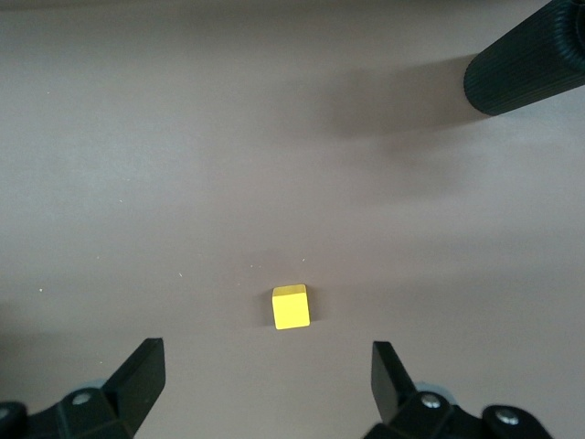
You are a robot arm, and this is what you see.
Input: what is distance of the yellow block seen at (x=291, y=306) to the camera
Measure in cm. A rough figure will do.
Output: The yellow block seen at (x=291, y=306) appears at a camera distance of 50 cm.
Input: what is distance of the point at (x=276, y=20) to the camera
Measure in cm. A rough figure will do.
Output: The point at (x=276, y=20) appears at a camera distance of 51 cm.
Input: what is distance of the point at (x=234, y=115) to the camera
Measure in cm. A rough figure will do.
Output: The point at (x=234, y=115) appears at a camera distance of 52 cm.
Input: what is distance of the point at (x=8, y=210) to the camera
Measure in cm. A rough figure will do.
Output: The point at (x=8, y=210) appears at a camera distance of 53 cm.
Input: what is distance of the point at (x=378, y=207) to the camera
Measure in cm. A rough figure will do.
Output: The point at (x=378, y=207) appears at a camera distance of 54 cm.
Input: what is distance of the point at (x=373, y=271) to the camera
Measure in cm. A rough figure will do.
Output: The point at (x=373, y=271) appears at a camera distance of 55 cm.
